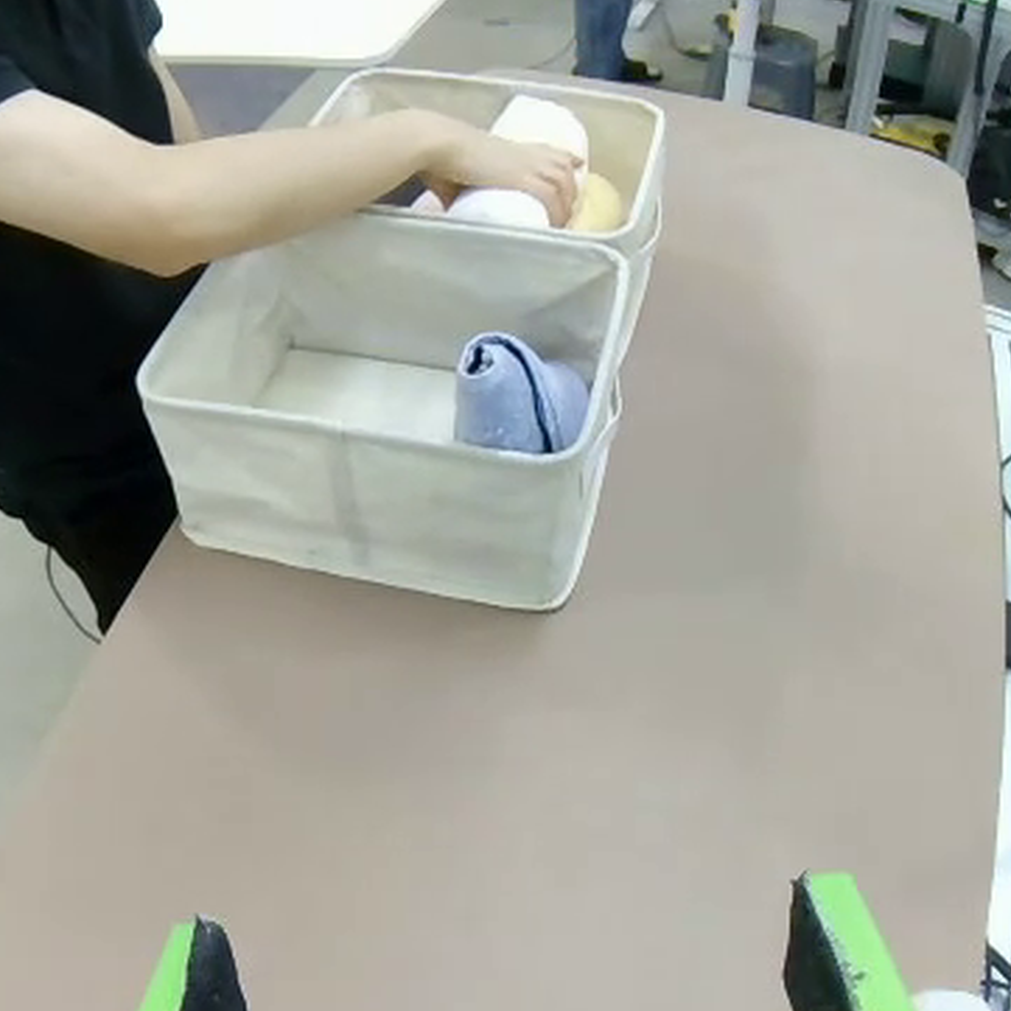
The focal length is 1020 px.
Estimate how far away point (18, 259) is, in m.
0.70
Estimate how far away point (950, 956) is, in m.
0.52
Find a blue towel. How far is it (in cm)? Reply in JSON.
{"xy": [525, 404], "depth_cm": 55.7}
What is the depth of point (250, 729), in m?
0.63
